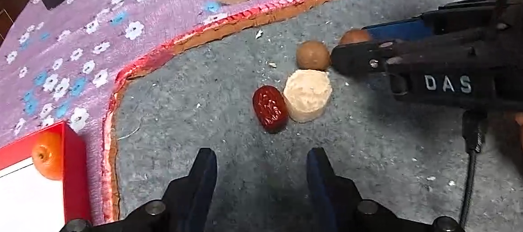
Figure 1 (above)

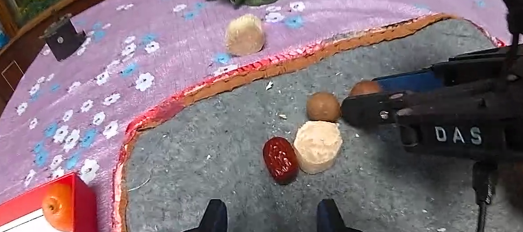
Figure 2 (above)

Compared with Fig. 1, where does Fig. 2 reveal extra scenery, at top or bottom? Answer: top
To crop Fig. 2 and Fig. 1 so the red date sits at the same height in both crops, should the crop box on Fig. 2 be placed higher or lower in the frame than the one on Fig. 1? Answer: lower
